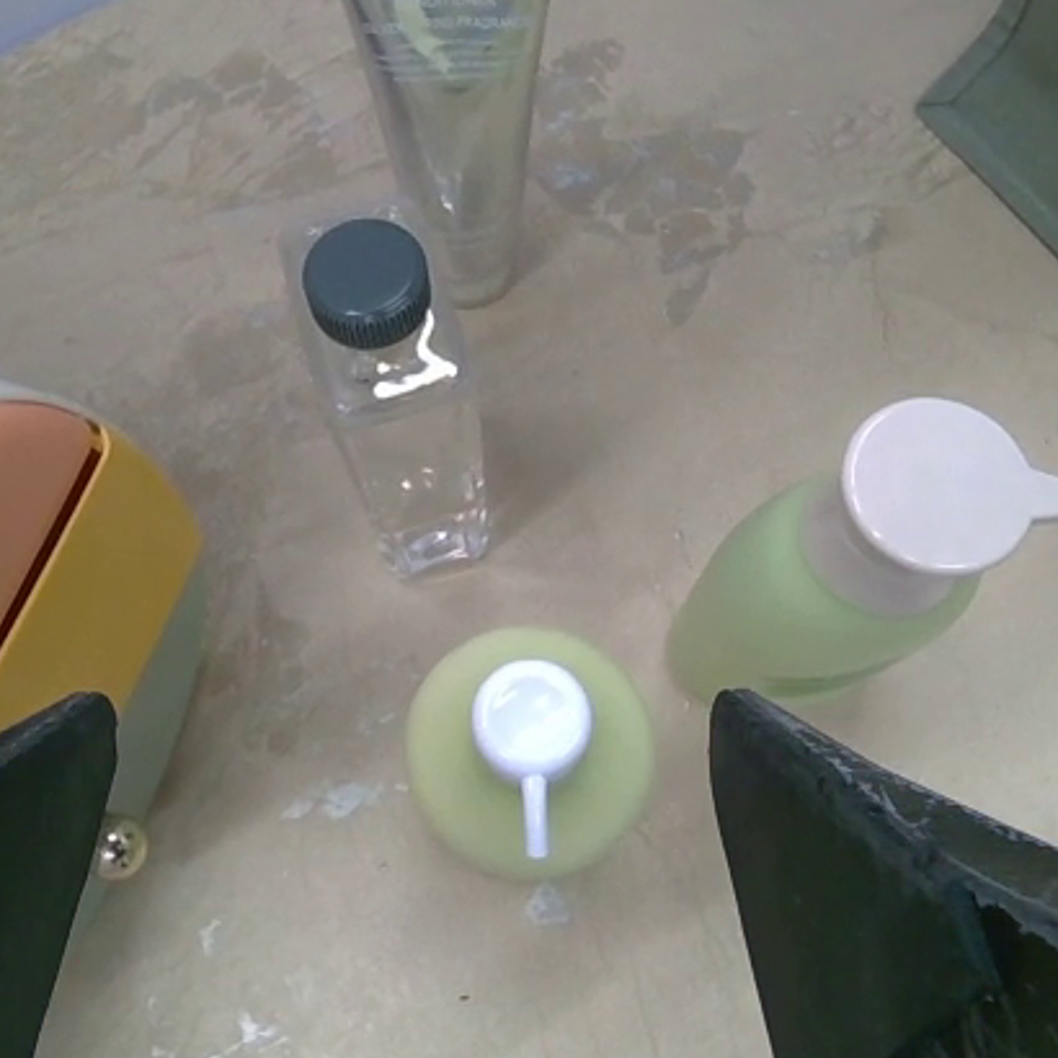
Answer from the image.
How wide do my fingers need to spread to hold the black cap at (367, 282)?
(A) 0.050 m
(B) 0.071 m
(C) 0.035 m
C
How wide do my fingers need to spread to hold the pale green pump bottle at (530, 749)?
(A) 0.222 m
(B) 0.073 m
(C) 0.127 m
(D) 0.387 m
B
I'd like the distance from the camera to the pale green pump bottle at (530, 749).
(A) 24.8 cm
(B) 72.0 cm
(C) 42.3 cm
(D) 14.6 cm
A
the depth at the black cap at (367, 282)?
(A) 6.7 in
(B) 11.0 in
B
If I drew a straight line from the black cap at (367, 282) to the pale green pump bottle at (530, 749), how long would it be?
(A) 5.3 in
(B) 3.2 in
A
